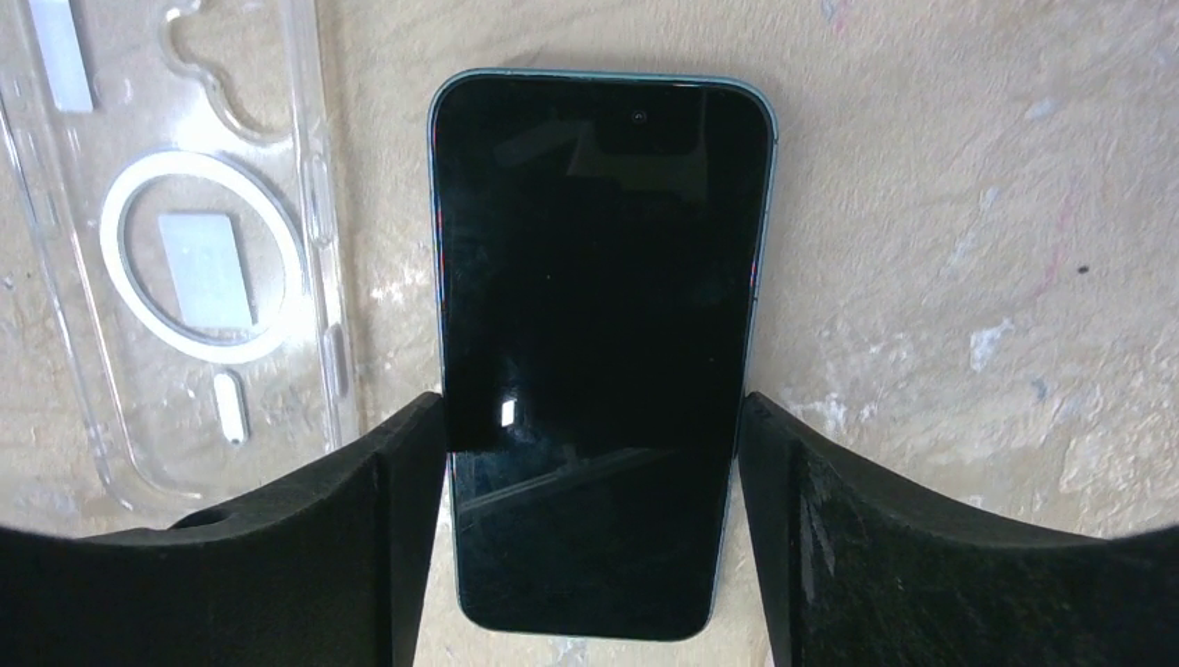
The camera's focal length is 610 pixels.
The real-world width of the phone is close to 7 cm.
As far as I can tell, the phone is 12 cm from the camera.
